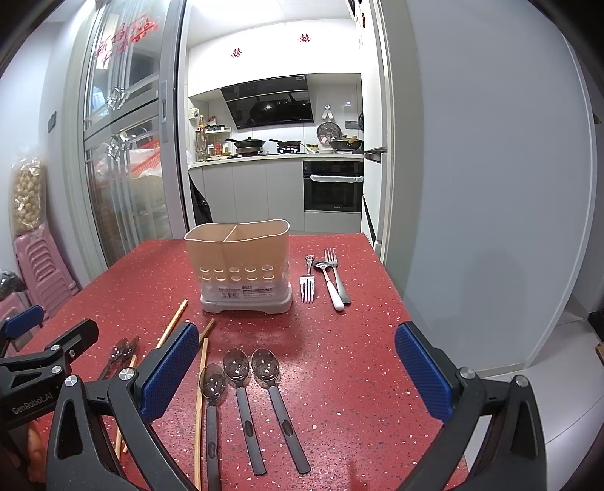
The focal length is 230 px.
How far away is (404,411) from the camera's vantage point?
19.1 centimetres

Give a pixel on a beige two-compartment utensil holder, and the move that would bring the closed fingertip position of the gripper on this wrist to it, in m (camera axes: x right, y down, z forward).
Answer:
[241,264], offset (-0.079, -0.027, 0.197)

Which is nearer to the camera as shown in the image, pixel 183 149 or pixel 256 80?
pixel 183 149

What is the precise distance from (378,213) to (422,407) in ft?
1.933

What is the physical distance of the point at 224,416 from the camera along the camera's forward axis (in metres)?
0.199

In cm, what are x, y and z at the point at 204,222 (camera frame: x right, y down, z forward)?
(-46.8, -18.3, 111.8)

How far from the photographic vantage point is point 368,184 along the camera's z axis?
1.045 meters

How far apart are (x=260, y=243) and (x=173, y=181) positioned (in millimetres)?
545

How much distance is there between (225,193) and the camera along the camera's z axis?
2.211 meters

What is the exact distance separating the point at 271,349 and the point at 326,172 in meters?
1.859

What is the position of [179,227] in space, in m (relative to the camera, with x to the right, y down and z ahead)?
(-0.400, -0.105, 0.726)

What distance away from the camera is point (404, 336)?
97mm

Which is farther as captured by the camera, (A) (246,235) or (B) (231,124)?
(B) (231,124)

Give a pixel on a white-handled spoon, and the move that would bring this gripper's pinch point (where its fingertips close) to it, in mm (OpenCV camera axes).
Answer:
(328, 279), offset (62, 5, 313)

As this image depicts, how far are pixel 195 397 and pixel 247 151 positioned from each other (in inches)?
91.30

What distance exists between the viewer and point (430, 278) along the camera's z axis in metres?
0.530

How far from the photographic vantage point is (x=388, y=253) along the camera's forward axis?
539 mm

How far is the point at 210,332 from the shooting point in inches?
12.76

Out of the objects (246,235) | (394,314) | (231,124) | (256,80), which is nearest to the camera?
(394,314)
